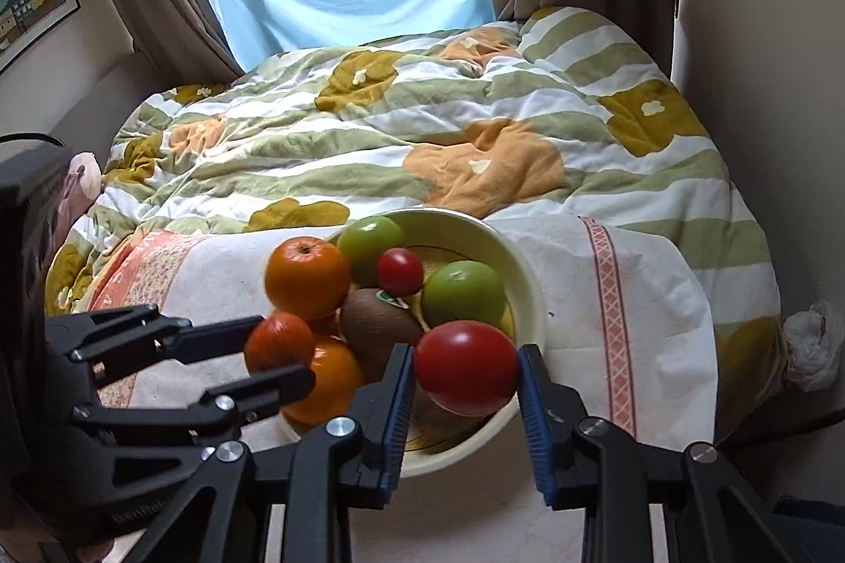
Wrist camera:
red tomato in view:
1
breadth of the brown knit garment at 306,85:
not in frame
